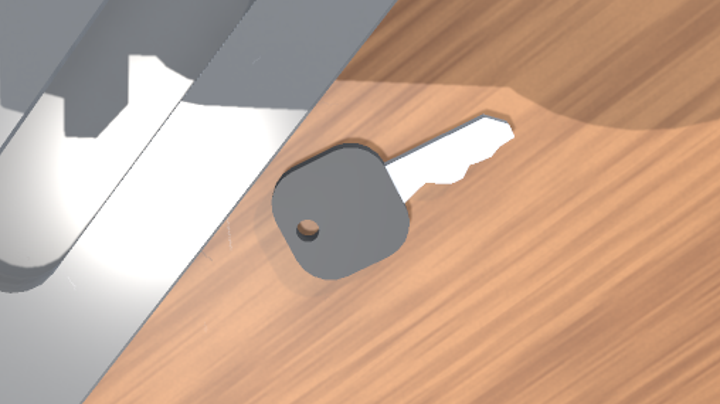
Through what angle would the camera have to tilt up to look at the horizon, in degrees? 75°
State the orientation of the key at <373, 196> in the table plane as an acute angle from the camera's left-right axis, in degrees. 27°
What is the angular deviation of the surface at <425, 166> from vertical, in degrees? 90°
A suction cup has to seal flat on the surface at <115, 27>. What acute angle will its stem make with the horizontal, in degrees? 90°
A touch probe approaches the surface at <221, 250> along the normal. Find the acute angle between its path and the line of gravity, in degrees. 0°
